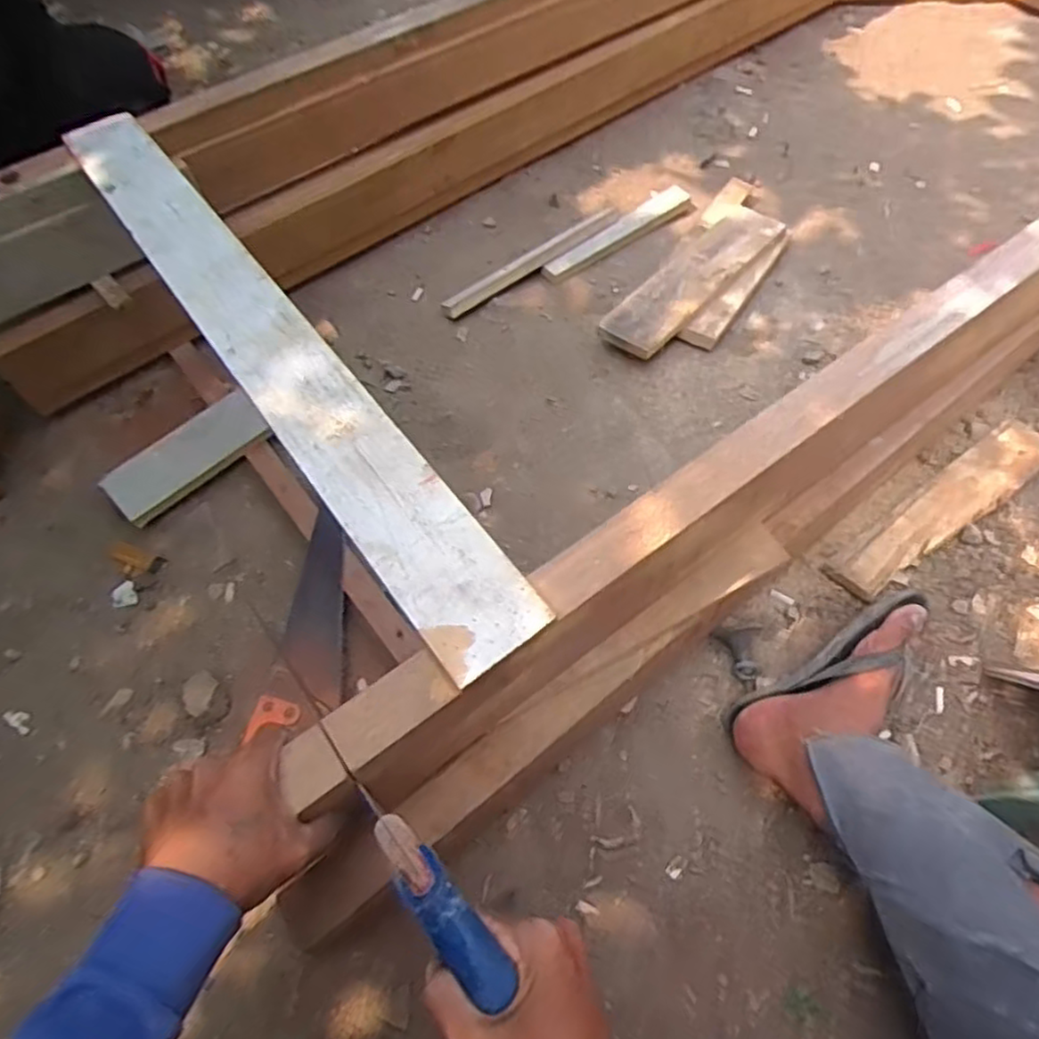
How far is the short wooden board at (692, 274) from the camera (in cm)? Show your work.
Endpoints: (615, 348), (777, 219)
Actual span ≈ 32.6 cm
Span in the image = √((777 - 615)² + (348 - 219)²) = 207 px
Focal length ≈ 700 px
Depth = focal length · actual span / span in the image = 700 · 32.6 / 207 = 110.2 cm
